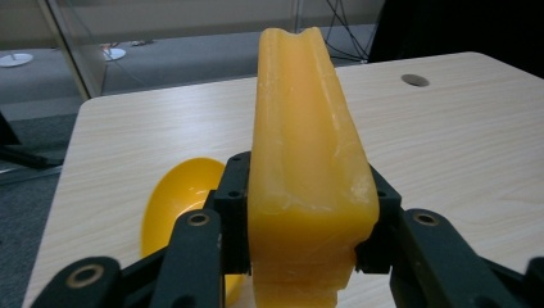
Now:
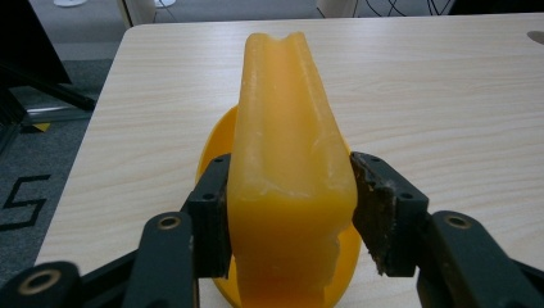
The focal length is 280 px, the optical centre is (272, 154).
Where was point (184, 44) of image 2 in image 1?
[133, 112]
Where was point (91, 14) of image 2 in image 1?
[38, 72]
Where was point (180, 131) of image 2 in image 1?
[134, 186]
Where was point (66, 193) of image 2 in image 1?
[42, 248]
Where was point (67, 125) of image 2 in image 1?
[17, 186]
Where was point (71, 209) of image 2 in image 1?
[48, 260]
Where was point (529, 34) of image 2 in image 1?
[402, 76]
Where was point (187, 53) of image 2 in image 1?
[137, 119]
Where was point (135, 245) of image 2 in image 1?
hidden
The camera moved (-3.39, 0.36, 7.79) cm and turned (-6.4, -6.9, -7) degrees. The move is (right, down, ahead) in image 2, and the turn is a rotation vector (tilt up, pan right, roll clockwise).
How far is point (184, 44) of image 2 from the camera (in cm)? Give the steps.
In image 1: (133, 112)
Lens distortion: small
With the camera's turn undone = (133, 112) rotated by (6.4, 6.9, 7) degrees = (178, 68)
Parallax in y = 68 - 44 = 24 px
Pixels from centre = 68 - 154 = -86 px
Depth = (focal length * move down - pixels from centre * move ahead) / parallax = (280 * 0.36 - (-86) * 7.79) / 24 = (100.8 - (-669.94)) / 24 = 770.74 / 24 = 32.1 cm
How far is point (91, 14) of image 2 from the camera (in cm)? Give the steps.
In image 1: (38, 72)
Lens distortion: small
With the camera's turn undone = (38, 72) rotated by (6.4, 6.9, 7) degrees = (94, 20)
Parallax in y = 20 - 14 = 6 px, too small to triangulate
Depth by eye ~ 162.7 cm
